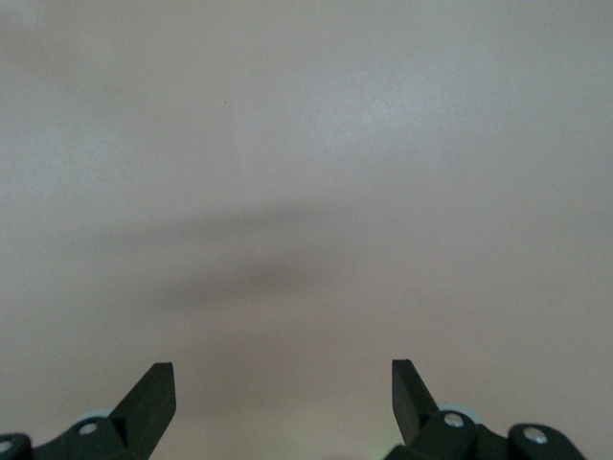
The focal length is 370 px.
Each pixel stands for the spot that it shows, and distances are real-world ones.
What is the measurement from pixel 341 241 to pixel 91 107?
44.4cm

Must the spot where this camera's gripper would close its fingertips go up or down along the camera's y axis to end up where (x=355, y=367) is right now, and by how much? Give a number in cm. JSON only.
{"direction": "down", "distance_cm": 17.4}

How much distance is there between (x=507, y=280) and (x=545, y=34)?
0.366 meters

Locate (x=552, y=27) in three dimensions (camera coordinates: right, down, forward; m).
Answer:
(0.345, -0.289, 0.521)

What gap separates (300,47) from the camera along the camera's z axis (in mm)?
542

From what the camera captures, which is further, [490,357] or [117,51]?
[490,357]

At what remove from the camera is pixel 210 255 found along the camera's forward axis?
2.002 feet

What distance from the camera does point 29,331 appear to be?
648 millimetres

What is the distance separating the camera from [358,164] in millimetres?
571

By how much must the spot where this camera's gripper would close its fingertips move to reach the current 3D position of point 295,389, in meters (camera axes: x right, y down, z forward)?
(-0.013, 0.217, 0.484)

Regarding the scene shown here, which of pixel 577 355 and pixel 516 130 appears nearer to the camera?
pixel 516 130

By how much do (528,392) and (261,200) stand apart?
55.7 cm

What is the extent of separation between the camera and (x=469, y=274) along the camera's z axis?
0.596 meters

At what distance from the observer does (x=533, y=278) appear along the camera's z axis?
0.592 metres

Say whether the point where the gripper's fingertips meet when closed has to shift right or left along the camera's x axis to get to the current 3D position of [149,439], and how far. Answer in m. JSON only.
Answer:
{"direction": "left", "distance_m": 0.043}

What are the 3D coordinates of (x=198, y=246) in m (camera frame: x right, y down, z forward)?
(-0.181, 0.025, 0.608)

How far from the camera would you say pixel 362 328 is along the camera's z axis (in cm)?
62.1

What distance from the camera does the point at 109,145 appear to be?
1.911 ft

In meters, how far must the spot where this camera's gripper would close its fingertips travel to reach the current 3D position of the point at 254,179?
0.449

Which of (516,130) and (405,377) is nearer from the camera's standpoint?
(405,377)

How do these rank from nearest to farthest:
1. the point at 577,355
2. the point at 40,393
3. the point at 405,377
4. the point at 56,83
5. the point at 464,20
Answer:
the point at 405,377 → the point at 464,20 → the point at 56,83 → the point at 577,355 → the point at 40,393

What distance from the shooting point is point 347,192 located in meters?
0.580

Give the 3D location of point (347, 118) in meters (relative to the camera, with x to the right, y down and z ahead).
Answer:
(0.058, -0.171, 0.558)

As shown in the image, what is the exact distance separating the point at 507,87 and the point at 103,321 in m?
0.750

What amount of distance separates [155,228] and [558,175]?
2.094 feet

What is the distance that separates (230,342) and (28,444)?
0.555 metres

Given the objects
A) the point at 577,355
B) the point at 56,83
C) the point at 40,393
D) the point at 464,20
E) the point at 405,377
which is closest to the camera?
the point at 405,377
